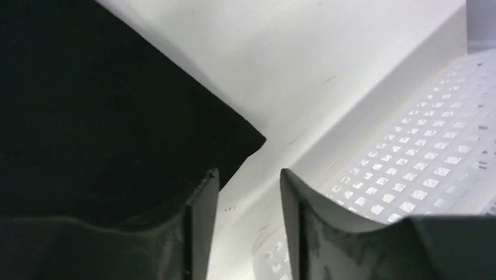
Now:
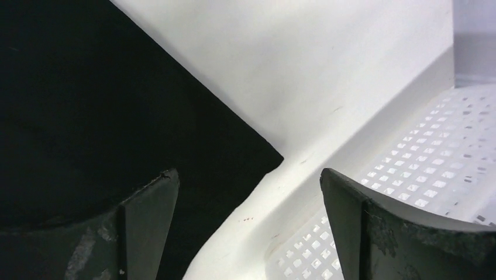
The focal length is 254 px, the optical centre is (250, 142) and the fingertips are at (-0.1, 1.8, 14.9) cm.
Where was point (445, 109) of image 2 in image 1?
[458, 78]
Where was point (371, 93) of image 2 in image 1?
[371, 59]
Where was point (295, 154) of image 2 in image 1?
[281, 134]
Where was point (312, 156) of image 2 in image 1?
[303, 135]
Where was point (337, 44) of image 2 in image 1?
[327, 0]
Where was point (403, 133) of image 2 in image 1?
[409, 107]
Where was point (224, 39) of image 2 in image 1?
out of view
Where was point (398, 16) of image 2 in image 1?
out of view
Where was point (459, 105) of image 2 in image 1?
[473, 72]
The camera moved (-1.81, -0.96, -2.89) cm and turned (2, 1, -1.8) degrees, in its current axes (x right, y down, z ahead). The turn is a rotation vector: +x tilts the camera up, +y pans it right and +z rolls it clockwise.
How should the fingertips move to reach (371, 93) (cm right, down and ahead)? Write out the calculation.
Match in image 1: (371, 59)
Lens distortion: small
Corrected for the turn = (371, 59) rotated by (-2, -1, 1.8) degrees = (367, 73)
Shift in y = 73 - 93 = -20 px
Pixels from centre = 73 - 142 = -69 px
Depth = (focal length * move down - pixels from centre * move ahead) / shift = (254 * (-0.96) - (-69) * (-2.89)) / (-20) = (-243.84 - 199.41) / (-20) = -443.25 / (-20) = 22.2 cm
Right of the camera ~ 10.7 cm
Down from the camera ~ -4.4 cm
Offset = (right, down, depth) - fingertips = (10.7, -4.4, 22.2) - (-0.1, 1.8, 14.9) = (10.8, -6.2, 7.3) cm
Between the fingers? no
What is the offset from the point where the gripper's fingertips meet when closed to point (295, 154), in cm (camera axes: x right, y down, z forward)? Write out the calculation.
Match in image 1: (281, 134)
Lens distortion: small
Corrected for the turn = (281, 134) rotated by (-2, -1, 1.8) degrees = (277, 144)
Shift in x = 277 - 295 = -18 px
Pixels from centre = 277 - 250 = 27 px
Depth = (focal length * move right - pixels from centre * move ahead) / shift = (254 * (-1.81) - 27 * (-2.89)) / (-18) = (-459.74 - (-78.03)) / (-18) = -381.71 / (-18) = 21.2 cm
Right of the camera = (x - centre x) * depth / focal length = (295 - 250) * 21.2 / 254 = 3.8 cm
Down from the camera = (y - centre y) * depth / focal length = (154 - 142) * 21.2 / 254 = 1.0 cm
Offset = (right, down, depth) - fingertips = (3.8, 1.0, 21.2) - (-0.1, 1.8, 14.9) = (3.9, -0.8, 6.3) cm
Between the fingers? no
